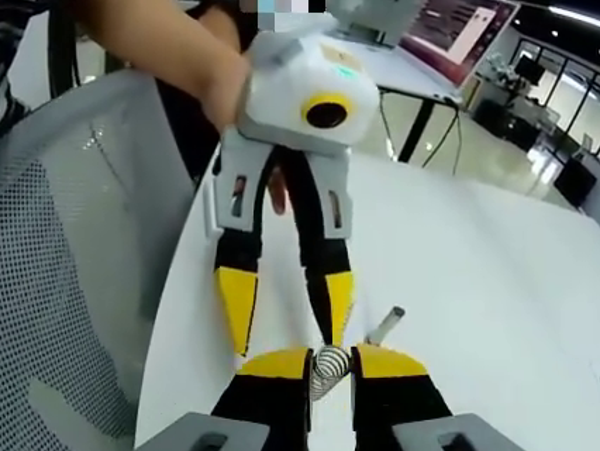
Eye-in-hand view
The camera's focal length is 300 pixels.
Q: Along the viewing direction, how far away is point (x=328, y=377)? (Unit: inches) Tell me briefly.
A: The range from the camera to point (x=328, y=377) is 4.6 inches.
Q: What distance is point (x=510, y=229) from the camera at? (Unit: inches) Tell me briefly.
A: From the viewpoint of this photo, point (x=510, y=229) is 18.4 inches away.
Q: I want to know how far point (x=162, y=271) is from the camera. (Unit: inches) Tell me briefly.
A: The z-distance from the camera to point (x=162, y=271) is 11.6 inches.
Q: Is point (x=148, y=272) less than 20 inches out from the lens? Yes or no?
A: yes
Q: Need depth of point (x=109, y=10) from the camera. (Unit: inches) Tell me briefly.
A: Point (x=109, y=10) lies at roughly 7.1 inches from the camera.
